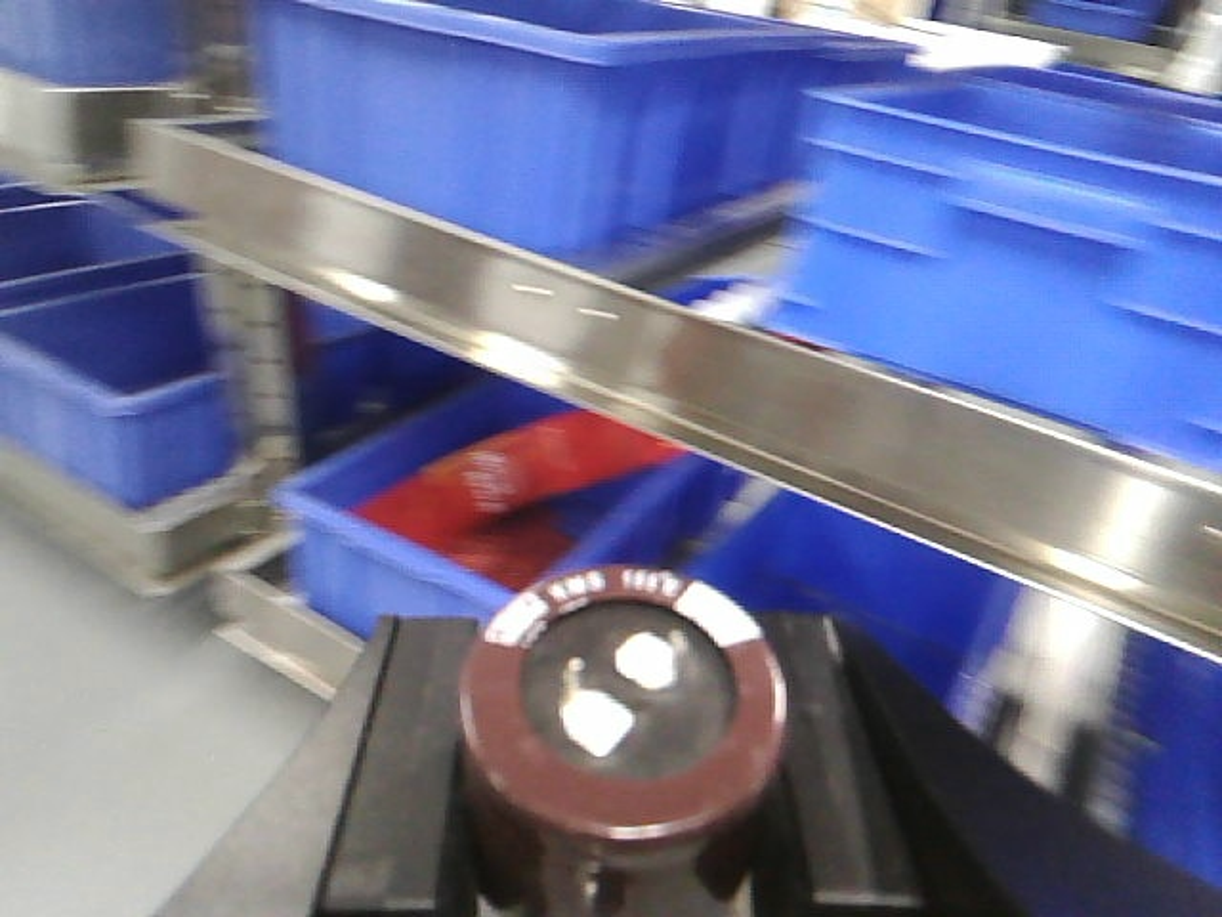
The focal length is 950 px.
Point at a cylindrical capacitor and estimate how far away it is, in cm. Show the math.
Location: (625, 688)
Edges: (464, 742), (781, 742)
Span in pixels = 781 - 464 = 317 px
Physical span ≈ 2.7 cm
Depth = focal length · physical span / span in pixels = 950 · 2.7 / 317 = 8.1 cm
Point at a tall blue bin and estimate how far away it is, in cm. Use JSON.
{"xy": [354, 572], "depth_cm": 101.3}
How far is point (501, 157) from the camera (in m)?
0.715
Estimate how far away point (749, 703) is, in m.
0.083
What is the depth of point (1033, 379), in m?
0.585
